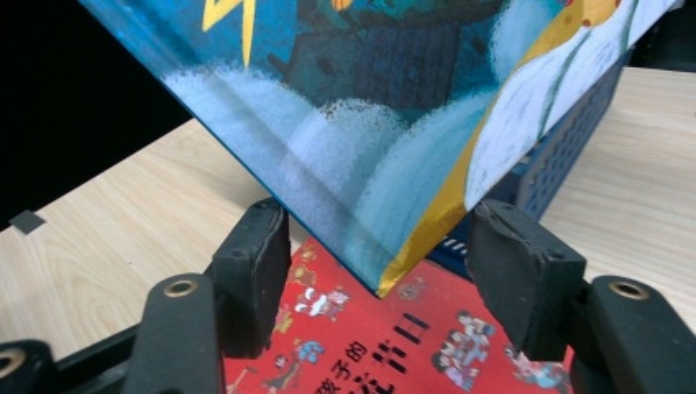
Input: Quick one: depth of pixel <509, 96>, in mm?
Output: From where the picture was taken, pixel <509, 96> is about 86 mm away.
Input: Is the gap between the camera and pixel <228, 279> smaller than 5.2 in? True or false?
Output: true
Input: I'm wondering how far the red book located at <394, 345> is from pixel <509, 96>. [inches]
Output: The distance from pixel <509, 96> to the red book located at <394, 345> is 5.4 in.
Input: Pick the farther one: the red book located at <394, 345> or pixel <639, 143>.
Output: Ranking the red book located at <394, 345> and pixel <639, 143> by depth, the farther comes out as pixel <639, 143>.
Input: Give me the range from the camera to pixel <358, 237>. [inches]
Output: Seen from the camera, pixel <358, 237> lies at a depth of 3.4 in.
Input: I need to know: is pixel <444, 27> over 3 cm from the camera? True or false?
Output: true
